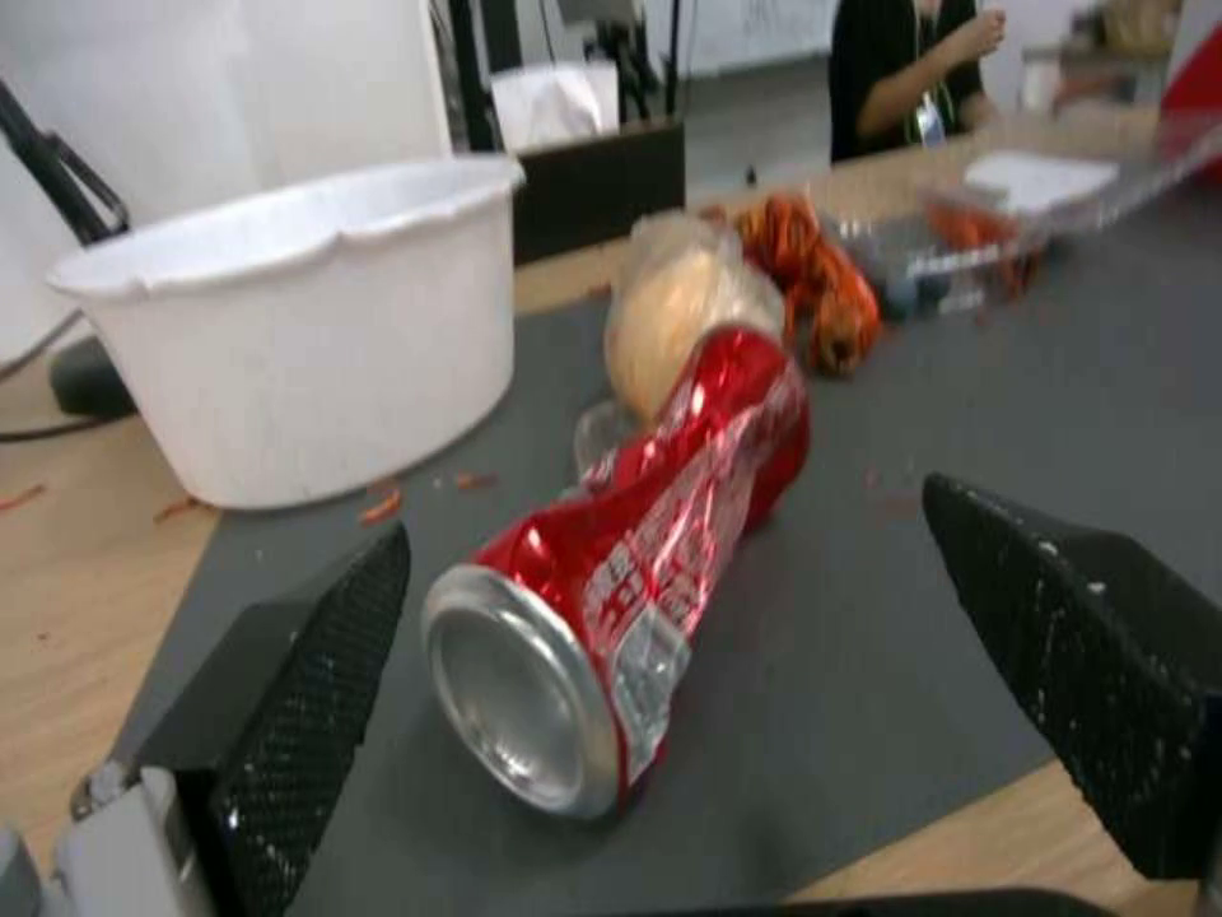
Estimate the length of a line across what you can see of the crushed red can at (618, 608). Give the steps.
Physical span ≈ 13.5 cm
Edge pixels: (467, 746), (809, 435)
Span in pixels = √((809 - 467)² + (746 - 435)²) = 462 px
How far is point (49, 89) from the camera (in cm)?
53.7
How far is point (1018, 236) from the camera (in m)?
0.389
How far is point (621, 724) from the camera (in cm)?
13.2
